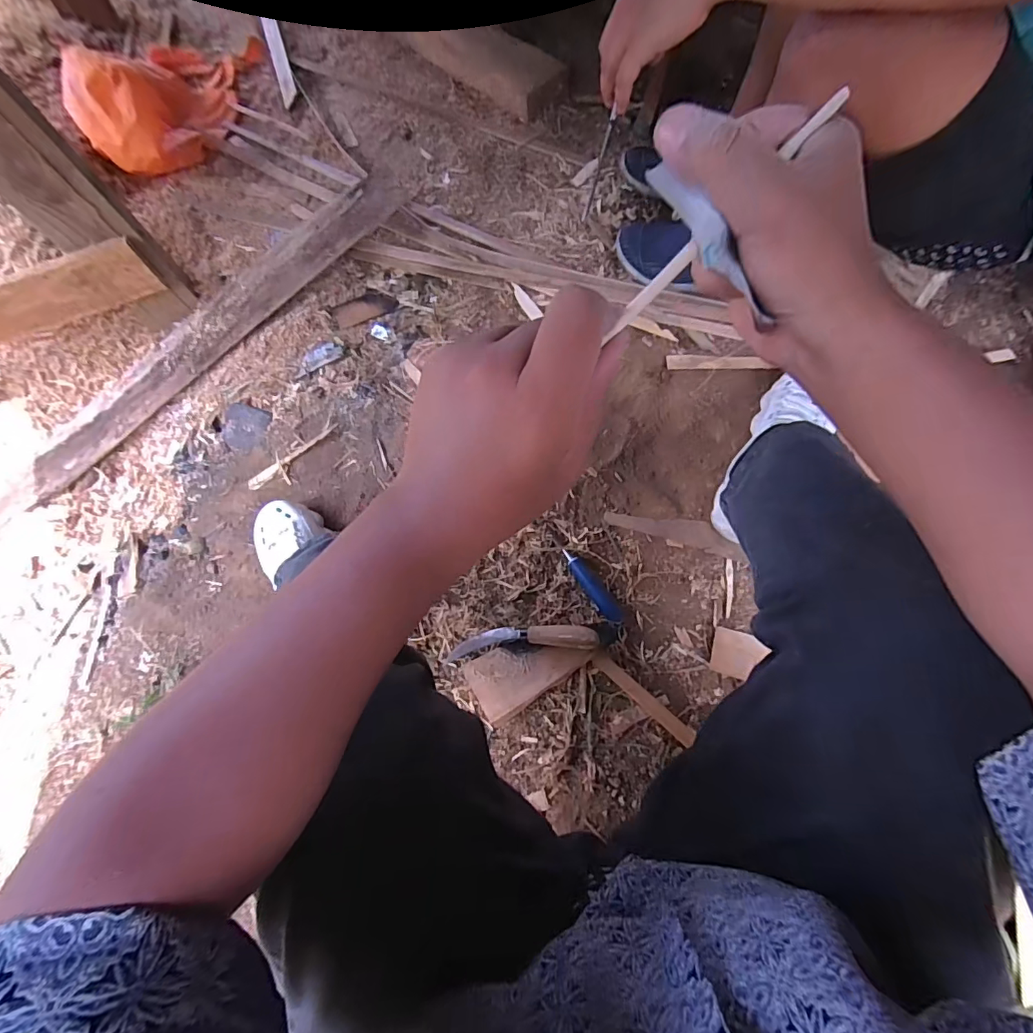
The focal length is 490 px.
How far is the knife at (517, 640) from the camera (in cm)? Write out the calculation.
Edge pixels: (447, 654), (601, 638)
True size across the line of sight ≈ 20.3 cm
Size in pixels = √((601 - 447)² + (654 - 638)²) = 155 px
Depth = focal length × true size / size in pixels = 490 × 20.3 / 155 = 64.2 cm
